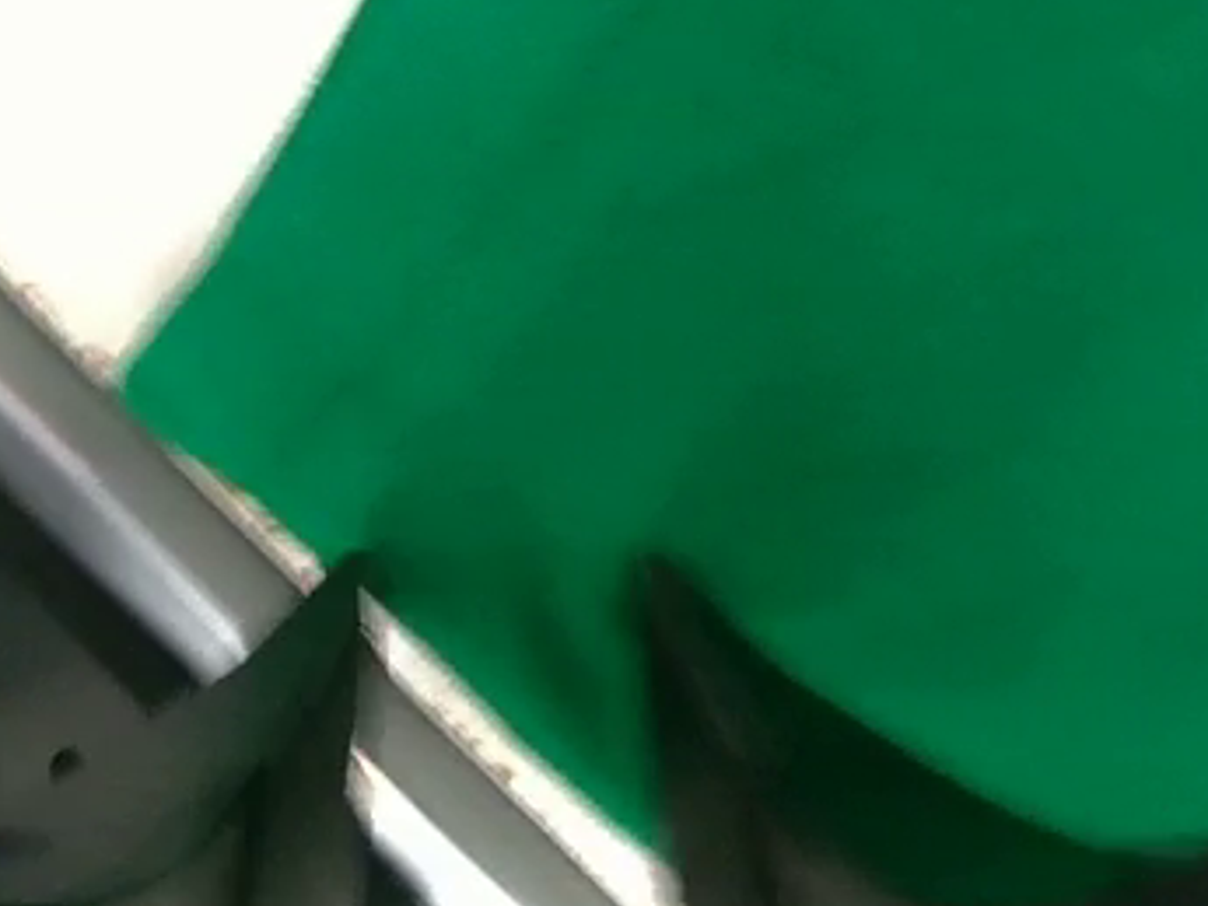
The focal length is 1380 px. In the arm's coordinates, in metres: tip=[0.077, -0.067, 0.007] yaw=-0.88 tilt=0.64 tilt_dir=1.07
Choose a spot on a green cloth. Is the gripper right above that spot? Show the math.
Green cloth: at (971, 131)
Where the gripper would land: (500, 598)
Gap right in the picture ≈ 0.044 m
Gap up in the picture ≈ 0.050 m
Picture right, in the arm's axes = (cos(yaw), sin(yaw)) = (cos(-0.88), sin(-0.88)) = (0.637, -0.771)
Picture up, in the arm's axes = (-sin(yaw), cos(yaw)) = (0.771, 0.637)
Move = gap right × picture right + gap up × picture up = 0.044 × (0.637, -0.771) + 0.050 × (0.771, 0.637) = (0.067, -0.002) m
New position = tip + move = (0.077, -0.067) + (0.067, -0.002) = (0.144, -0.069) m
Distance to move = √(0.067² + (-0.002)²) = 0.067 m
Lined up (within 0.02 m)? 0.067 ≥ 0.02, so no
